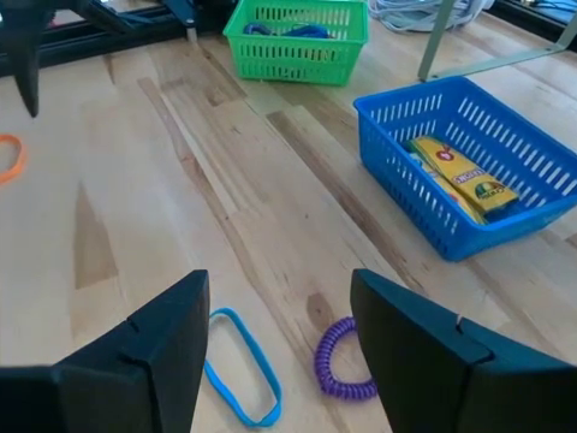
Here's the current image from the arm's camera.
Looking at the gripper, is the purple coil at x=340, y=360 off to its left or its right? right
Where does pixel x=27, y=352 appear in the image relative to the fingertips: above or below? below
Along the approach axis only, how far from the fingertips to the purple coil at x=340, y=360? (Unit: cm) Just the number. 9.5
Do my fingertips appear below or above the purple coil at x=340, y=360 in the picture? above
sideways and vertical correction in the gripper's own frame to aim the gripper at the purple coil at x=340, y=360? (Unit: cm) right by 4.4, then down by 11.0
